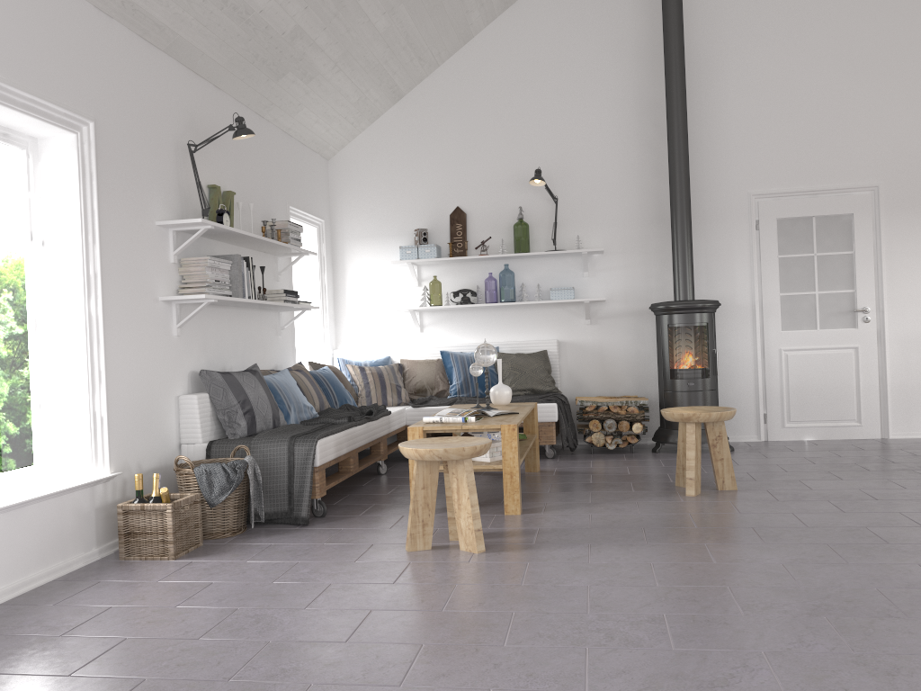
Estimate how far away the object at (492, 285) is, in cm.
688.3
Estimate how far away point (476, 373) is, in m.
5.367
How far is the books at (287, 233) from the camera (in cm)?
586.2
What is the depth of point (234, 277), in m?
4.823
